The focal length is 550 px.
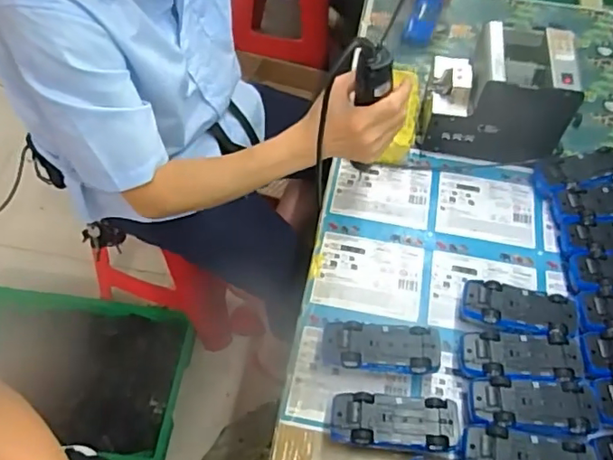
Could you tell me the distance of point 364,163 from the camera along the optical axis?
0.666 m

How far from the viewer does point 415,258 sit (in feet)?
2.302

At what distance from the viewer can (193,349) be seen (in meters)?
1.336

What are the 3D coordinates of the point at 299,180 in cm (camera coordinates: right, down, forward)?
(-1.5, -10.9, 120.4)

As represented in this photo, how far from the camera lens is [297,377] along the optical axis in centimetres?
60.7

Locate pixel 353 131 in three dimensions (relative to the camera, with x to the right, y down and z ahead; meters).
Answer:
(0.052, -0.110, 0.613)

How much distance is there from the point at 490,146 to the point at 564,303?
253mm

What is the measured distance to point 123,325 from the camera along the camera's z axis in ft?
4.367

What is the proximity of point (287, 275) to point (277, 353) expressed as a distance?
38.8 cm

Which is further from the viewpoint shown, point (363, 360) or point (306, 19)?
point (306, 19)

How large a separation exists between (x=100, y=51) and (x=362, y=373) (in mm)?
469

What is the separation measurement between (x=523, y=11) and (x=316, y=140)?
61.2 centimetres

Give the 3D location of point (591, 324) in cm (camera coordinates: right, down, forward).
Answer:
(32.4, 10.8, 61.4)

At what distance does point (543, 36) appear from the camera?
75.7 centimetres

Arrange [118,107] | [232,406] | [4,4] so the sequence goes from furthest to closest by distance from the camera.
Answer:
[232,406] → [118,107] → [4,4]

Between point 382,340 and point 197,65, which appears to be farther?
point 197,65

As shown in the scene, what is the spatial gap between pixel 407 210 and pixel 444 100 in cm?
15.9

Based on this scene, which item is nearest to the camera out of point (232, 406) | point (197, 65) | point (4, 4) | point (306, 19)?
point (4, 4)

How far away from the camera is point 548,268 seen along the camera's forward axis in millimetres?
699

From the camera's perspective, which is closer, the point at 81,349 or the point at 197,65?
the point at 197,65

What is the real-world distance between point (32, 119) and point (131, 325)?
0.683 meters

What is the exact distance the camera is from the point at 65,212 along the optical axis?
1.609 metres

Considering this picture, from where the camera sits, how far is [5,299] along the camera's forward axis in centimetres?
135.4
